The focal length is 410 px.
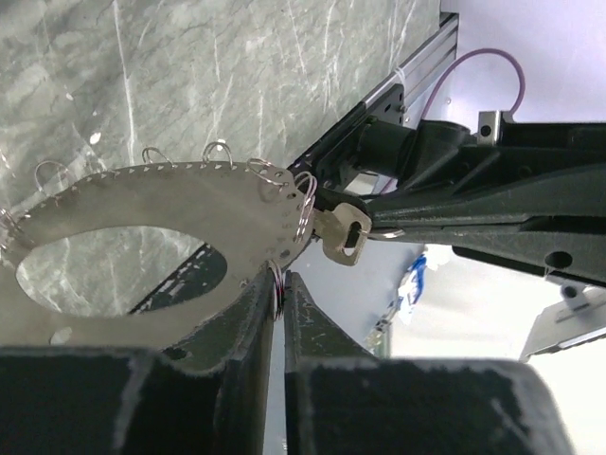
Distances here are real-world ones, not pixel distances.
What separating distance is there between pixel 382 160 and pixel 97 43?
1.077 feet

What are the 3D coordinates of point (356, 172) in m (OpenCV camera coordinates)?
(0.068, -0.070, 0.522)

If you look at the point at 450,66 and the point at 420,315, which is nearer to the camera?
the point at 450,66

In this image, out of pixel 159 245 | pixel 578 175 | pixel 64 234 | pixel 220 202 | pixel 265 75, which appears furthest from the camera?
pixel 265 75

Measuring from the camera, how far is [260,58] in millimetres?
341

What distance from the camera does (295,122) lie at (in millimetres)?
409

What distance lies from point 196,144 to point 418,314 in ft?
3.29

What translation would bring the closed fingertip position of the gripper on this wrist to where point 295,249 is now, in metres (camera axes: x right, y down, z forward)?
(0.006, -0.010, 0.012)

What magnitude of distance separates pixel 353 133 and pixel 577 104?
1.233 ft

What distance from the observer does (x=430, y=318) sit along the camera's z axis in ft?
3.84

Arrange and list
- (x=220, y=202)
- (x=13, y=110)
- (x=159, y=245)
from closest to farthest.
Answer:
(x=220, y=202)
(x=13, y=110)
(x=159, y=245)

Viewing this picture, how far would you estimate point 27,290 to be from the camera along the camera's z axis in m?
0.25

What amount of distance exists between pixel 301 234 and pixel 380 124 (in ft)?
1.19

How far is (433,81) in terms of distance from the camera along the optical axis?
63.9 centimetres

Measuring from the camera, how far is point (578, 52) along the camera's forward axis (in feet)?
1.86

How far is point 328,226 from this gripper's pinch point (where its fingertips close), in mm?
36

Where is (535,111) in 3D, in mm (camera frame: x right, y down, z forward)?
(370, -185, 652)

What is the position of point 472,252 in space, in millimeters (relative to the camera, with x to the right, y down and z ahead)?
(80, 12, 195)

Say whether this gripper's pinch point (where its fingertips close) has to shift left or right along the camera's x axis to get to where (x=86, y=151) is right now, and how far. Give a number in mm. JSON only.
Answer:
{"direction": "left", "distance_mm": 127}

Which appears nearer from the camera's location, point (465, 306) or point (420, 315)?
point (465, 306)

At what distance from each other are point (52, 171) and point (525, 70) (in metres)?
0.65

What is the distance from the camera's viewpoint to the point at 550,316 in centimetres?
77.7

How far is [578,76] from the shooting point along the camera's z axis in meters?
0.58

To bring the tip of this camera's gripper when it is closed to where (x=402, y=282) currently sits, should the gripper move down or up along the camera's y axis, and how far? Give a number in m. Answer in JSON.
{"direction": "down", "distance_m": 0.100}

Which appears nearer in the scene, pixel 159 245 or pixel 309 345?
pixel 309 345

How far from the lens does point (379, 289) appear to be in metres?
0.79

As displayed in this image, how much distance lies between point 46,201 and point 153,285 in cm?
12.0
